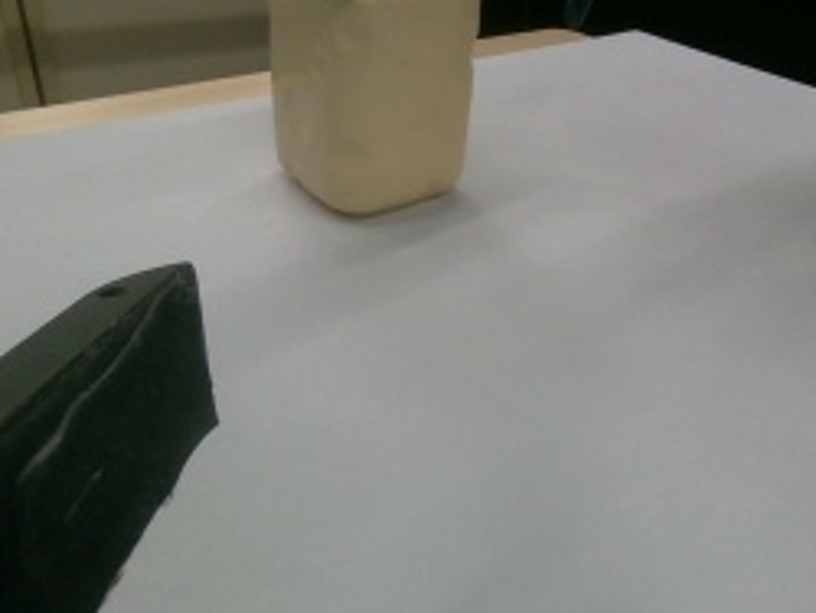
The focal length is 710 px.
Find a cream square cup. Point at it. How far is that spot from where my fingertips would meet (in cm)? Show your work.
Where the fingertips would meet: pixel (534, 288), depth ≈ 11.4 cm
Cream square cup: pixel (370, 53), depth ≈ 30.5 cm
Forward = object depth − fingertip depth = 30.5 − 11.4 = 19.1 cm
Right of the fingertips ≈ -5.4 cm
Down from the fingertips ≈ -8.9 cm
Straight-line distance = √(forward² + right² + down²) = √(19.1² + (-5.4)² + (-8.9)²) = 21.8 cm
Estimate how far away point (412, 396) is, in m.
0.249
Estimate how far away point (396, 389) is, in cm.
25.1
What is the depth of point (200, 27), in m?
1.555
